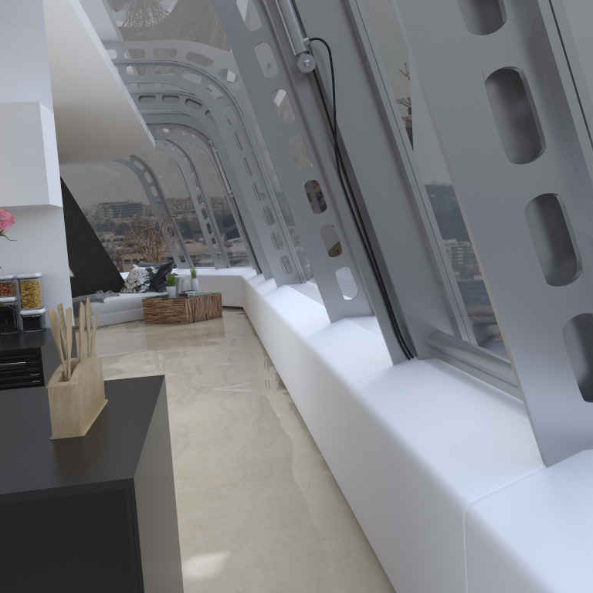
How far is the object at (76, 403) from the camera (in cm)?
174.0
